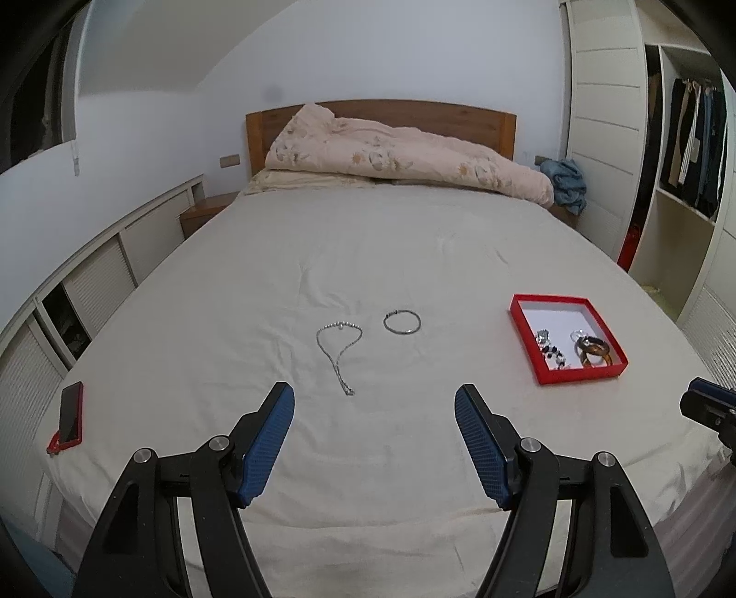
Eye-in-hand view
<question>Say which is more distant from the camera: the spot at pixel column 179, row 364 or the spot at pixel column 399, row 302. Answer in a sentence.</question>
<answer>Of the spot at pixel column 179, row 364 and the spot at pixel column 399, row 302, the more distant from the viewpoint is the spot at pixel column 399, row 302.</answer>
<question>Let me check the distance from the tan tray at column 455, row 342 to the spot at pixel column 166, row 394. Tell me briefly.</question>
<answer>I don't see a tan tray.</answer>
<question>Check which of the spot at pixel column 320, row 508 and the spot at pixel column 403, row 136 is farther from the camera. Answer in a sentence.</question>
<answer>Given the spot at pixel column 320, row 508 and the spot at pixel column 403, row 136, the farther one from the lens is the spot at pixel column 403, row 136.</answer>
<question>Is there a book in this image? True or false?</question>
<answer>false</answer>
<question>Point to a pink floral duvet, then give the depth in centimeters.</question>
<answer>column 405, row 154, 130.4 centimeters</answer>
